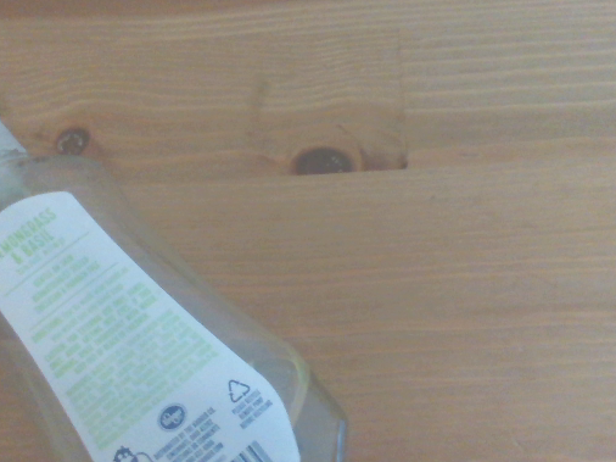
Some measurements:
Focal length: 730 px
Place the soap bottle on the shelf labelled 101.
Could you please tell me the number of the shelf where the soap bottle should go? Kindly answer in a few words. Shelf 101
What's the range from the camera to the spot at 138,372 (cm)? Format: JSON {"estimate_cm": 18.8}
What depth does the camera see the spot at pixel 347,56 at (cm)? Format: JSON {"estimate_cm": 24.3}
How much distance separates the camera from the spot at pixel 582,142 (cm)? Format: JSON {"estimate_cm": 24.3}
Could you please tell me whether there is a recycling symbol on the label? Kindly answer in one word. Yes
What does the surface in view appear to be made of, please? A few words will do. It looks like wood
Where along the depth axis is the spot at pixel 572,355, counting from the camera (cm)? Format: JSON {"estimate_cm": 23.0}
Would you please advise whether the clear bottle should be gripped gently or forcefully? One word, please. Gently
